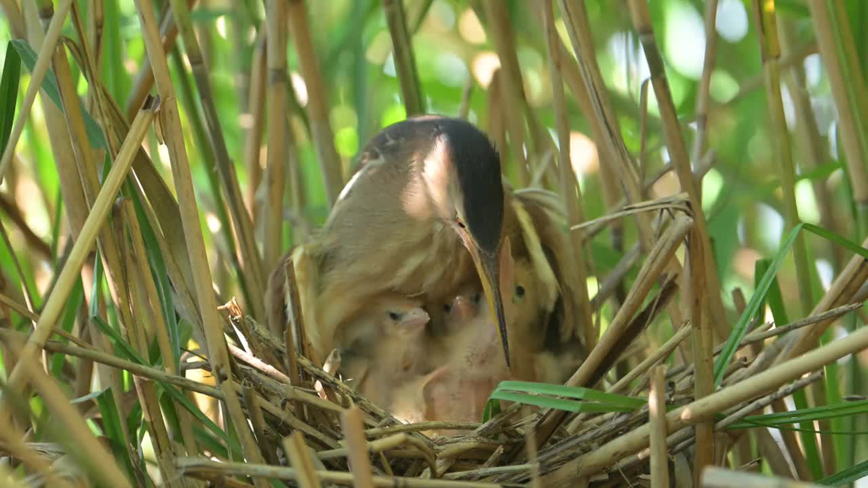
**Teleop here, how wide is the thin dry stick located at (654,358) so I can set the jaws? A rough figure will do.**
4 mm

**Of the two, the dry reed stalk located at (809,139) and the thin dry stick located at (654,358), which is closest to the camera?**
The thin dry stick

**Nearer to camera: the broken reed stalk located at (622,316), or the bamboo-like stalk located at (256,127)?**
The broken reed stalk

